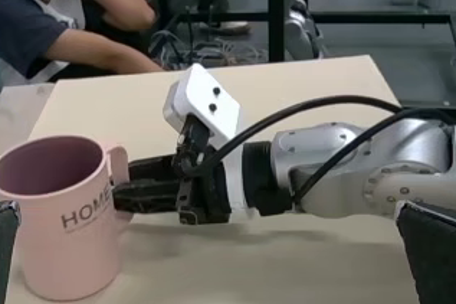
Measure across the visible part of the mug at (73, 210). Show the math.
True size ≈ 12.2 cm
Opposite edges: (47, 138), (102, 288)
Size in the image = √((102 − 47)² + (288 − 138)²) = 160 px
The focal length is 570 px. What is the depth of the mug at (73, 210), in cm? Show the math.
Distance from the camera = focal length × true size / size in the image = 570 × 12.2 / 160 = 43.5 cm
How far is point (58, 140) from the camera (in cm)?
43.3
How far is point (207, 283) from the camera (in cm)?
41.5
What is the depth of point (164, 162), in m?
0.444
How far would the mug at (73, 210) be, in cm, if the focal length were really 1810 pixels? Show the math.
Distance from the camera = focal length × true size / size in the image = 1810 × 12.2 / 160 = 138.0 cm
